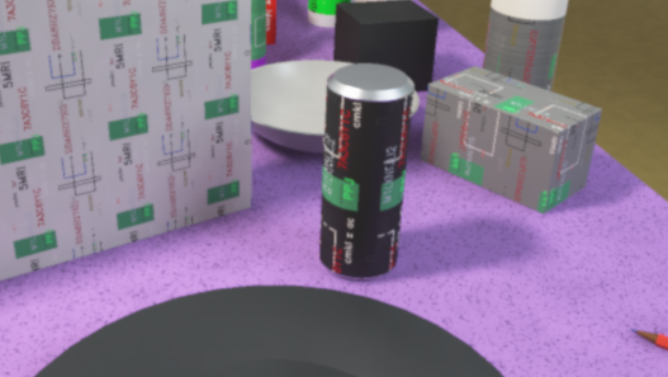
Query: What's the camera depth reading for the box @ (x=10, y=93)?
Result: 47.7 centimeters.
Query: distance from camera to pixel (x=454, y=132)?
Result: 66.2 centimeters, roughly.
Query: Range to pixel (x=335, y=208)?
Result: 51.8 centimeters from the camera.
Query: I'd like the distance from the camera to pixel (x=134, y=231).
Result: Roughly 56.7 centimeters.
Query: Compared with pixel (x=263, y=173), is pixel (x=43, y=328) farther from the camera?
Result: no
